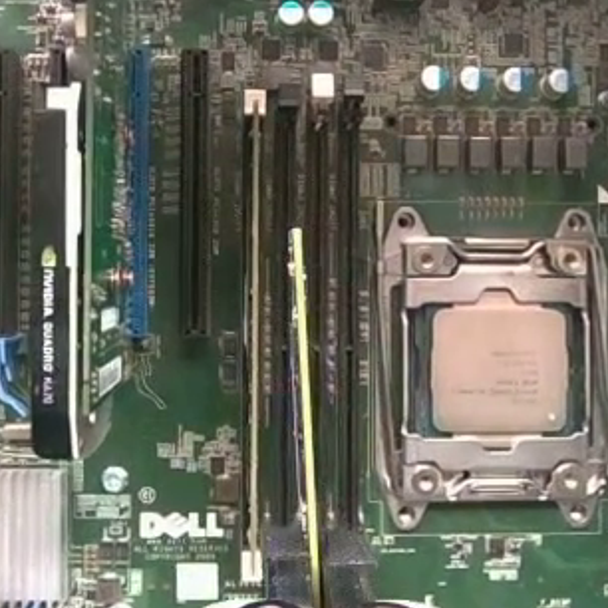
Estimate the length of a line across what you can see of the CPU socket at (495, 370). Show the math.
True size ≈ 8.3 cm
Edges: (492, 239), (498, 501)
Size in pixels = √((498 − 492)² + (501 − 239)²) = 262 px
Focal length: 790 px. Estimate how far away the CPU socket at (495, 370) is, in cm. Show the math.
Depth = focal length × true size / size in pixels = 790 × 8.3 / 262 = 25.0 cm
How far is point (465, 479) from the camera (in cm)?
24.9
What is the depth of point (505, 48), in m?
0.257
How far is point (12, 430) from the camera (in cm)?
24.8
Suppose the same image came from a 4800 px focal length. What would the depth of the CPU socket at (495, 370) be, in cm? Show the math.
Depth = focal length × true size / size in pixels = 4800 × 8.3 / 262 = 152.1 cm
